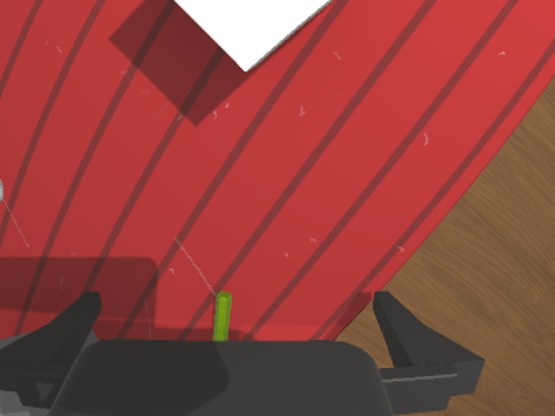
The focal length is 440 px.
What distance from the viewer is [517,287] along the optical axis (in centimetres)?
117.2

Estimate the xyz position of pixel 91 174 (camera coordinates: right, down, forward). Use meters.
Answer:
(-0.073, -0.014, 0.162)

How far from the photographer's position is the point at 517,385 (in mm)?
1317

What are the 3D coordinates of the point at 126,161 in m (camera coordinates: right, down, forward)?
(-0.057, -0.018, 0.160)

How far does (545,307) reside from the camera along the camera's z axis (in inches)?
47.13

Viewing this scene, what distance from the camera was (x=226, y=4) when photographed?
10.1 cm

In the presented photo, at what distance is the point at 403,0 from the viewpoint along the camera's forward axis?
137 millimetres

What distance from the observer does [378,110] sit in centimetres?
15.2

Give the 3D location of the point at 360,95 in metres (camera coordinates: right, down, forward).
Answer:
(0.029, -0.040, 0.150)

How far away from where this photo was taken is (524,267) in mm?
1148

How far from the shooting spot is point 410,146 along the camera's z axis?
0.512ft

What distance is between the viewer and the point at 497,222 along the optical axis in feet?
3.610
